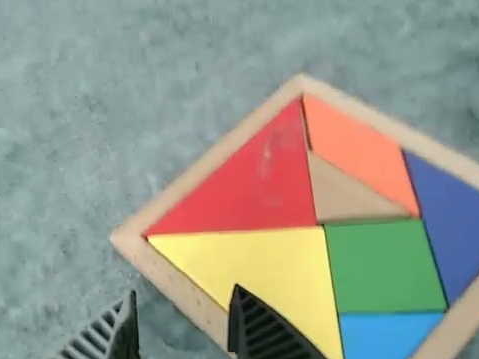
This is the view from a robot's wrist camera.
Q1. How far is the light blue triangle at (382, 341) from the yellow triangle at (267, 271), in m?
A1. 0.045

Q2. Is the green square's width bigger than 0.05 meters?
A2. No.

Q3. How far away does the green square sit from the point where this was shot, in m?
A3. 0.164

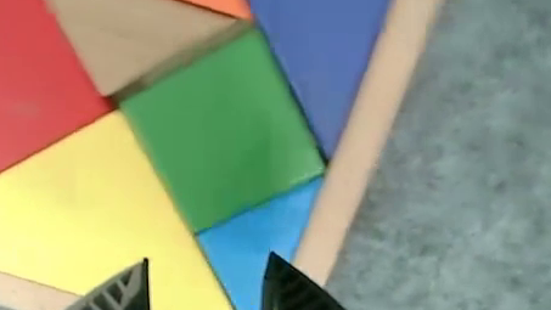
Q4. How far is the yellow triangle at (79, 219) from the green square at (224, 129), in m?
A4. 0.041

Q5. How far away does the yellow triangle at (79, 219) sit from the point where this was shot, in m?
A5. 0.133

